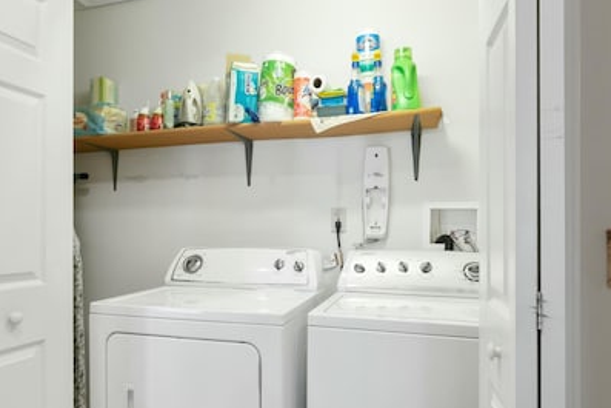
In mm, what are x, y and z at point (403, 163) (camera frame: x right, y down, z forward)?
(452, -181, 2110)

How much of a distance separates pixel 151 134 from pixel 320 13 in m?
1.03

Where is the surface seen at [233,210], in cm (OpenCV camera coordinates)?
(-39, 4, 229)

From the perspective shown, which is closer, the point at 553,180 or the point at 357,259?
the point at 553,180

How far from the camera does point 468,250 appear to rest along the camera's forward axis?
2.01 m

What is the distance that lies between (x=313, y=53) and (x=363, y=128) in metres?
0.51

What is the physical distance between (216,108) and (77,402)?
1.73 meters

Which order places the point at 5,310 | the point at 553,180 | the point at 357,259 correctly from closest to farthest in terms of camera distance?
1. the point at 553,180
2. the point at 5,310
3. the point at 357,259

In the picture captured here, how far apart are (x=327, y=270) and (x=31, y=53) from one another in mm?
1471

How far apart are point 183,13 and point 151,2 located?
0.23 meters

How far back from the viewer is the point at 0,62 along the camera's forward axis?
3.97 feet

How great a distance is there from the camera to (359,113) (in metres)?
1.94

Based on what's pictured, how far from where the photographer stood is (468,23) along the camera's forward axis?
2047 mm

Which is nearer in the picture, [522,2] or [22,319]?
[522,2]

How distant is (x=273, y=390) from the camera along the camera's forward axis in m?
1.34

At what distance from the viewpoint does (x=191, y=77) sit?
2392 mm

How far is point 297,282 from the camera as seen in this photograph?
1.91 meters

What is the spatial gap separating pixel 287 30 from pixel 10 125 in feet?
4.71

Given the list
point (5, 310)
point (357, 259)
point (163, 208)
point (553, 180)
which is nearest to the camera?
point (553, 180)

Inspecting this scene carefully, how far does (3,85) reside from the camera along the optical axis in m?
1.23

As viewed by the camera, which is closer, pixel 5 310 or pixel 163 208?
pixel 5 310

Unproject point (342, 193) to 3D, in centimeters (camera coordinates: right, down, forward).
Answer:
(17, -5, 217)

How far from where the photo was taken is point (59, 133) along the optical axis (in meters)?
1.45
